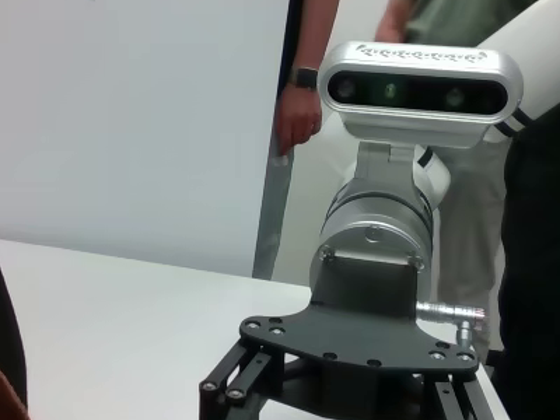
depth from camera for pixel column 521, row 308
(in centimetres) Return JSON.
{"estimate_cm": 120.1}
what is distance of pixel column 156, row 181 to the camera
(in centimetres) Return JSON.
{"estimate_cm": 82.8}
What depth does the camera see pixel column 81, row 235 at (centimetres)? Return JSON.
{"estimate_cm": 83.6}
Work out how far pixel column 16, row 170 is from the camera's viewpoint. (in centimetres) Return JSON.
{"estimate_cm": 82.8}
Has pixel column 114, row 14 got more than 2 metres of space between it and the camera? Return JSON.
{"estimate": false}
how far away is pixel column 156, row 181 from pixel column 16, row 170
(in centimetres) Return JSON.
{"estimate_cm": 14.0}
